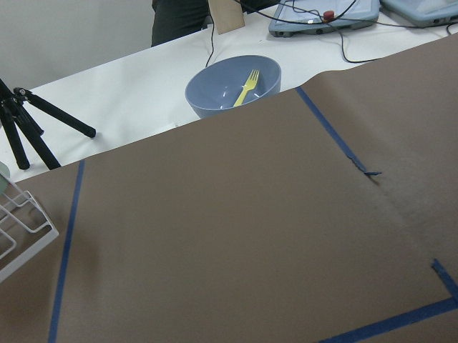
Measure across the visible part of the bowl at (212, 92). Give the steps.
Physical size ≈ 19.6 cm
Edge pixels: (186, 98), (279, 66)
Size in pixels = sqrt((279 - 186)^2 + (98 - 66)^2) = 98 px
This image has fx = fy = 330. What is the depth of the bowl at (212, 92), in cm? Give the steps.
Depth = focal length * physical size / size in pixels = 330 * 19.6 / 98 = 66.0 cm
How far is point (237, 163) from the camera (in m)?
0.479
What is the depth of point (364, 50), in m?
0.795
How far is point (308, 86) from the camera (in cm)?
56.0
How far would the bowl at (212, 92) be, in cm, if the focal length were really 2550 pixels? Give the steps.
Depth = focal length * physical size / size in pixels = 2550 * 19.6 / 98 = 510.0 cm
